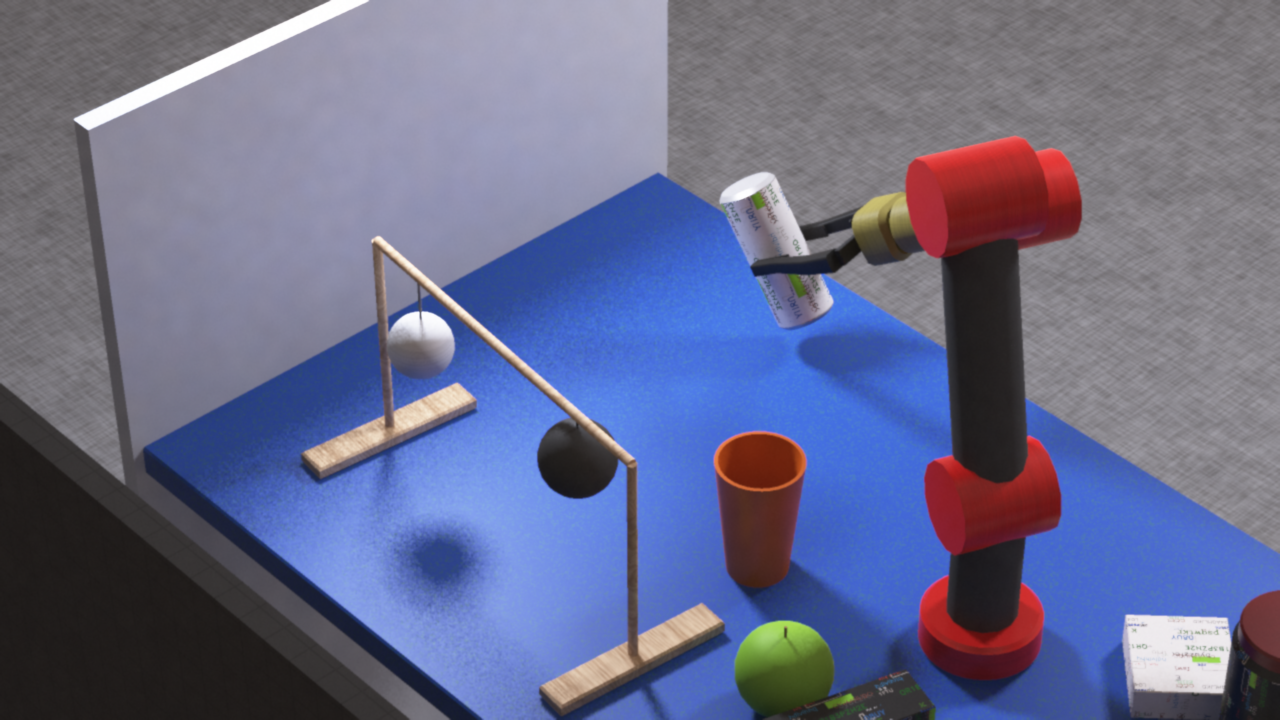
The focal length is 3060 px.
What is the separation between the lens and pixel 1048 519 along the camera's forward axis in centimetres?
232.3

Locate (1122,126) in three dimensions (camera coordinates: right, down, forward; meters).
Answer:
(0.681, -0.329, 4.321)

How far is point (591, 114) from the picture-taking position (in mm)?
2835

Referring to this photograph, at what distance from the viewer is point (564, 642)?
243.4cm

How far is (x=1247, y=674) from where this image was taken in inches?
87.89

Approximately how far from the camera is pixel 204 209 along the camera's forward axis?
254.3 cm

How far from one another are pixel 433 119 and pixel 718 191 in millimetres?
1539

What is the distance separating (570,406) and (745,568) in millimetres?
236

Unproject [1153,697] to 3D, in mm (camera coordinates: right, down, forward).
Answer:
(394, 259, 2352)

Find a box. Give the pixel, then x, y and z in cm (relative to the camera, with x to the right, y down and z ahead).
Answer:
(1175, 666), at (41.4, 23.7, 236.9)

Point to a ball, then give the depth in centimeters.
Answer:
(575, 460), 232.7 centimeters

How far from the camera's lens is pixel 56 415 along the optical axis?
382.4 centimetres

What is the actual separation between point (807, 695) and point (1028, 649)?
0.190 metres

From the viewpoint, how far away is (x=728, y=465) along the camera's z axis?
2463mm

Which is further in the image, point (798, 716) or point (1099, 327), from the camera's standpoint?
point (1099, 327)

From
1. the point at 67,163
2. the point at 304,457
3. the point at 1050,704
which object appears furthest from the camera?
the point at 67,163

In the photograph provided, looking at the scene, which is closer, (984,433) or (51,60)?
(984,433)

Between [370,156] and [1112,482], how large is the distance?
27.36 inches

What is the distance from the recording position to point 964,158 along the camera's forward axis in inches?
87.23
